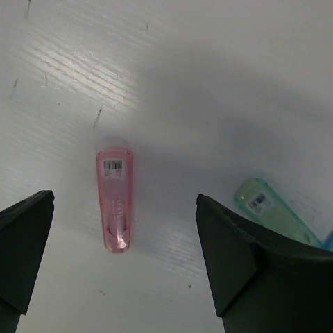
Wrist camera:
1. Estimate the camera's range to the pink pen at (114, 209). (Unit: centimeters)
roughly 20.5 cm
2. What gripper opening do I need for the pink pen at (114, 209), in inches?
roughly 1.0 in
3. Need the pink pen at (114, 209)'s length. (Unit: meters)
roughly 0.085 m
